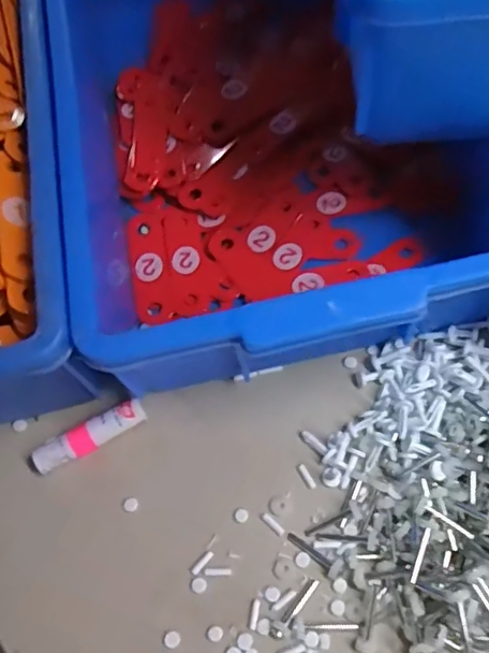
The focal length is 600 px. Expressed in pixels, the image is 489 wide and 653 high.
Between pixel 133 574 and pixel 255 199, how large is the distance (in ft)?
0.805

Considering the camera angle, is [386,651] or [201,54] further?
[201,54]

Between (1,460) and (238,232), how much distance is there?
20.0cm

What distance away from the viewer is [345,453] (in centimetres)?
34.5

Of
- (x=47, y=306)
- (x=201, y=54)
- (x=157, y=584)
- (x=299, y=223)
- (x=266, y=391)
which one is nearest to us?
(x=47, y=306)

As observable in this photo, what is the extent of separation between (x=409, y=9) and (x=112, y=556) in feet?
1.009

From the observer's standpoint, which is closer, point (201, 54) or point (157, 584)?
point (157, 584)

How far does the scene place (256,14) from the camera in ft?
1.625

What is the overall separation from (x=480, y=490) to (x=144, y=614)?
0.633 feet

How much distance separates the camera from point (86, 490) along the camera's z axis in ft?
1.160

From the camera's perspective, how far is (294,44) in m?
0.468

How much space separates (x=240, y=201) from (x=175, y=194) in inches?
1.75

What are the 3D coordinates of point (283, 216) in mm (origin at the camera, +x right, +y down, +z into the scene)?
(27, -75, 409)

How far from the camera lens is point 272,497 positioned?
0.342 meters

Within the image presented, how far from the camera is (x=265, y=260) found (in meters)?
0.398

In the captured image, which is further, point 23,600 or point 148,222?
point 148,222

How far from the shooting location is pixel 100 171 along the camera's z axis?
0.388 m

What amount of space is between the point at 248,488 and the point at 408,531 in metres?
0.092

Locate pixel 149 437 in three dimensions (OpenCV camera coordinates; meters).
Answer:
(-0.055, 0.065, 0.361)

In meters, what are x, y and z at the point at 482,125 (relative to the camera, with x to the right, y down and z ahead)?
(0.125, -0.106, 0.307)

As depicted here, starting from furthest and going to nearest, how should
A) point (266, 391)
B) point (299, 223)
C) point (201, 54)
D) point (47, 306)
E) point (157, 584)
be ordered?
point (201, 54) → point (299, 223) → point (266, 391) → point (157, 584) → point (47, 306)

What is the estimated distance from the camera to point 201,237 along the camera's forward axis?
40.4cm

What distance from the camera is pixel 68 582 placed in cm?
33.8
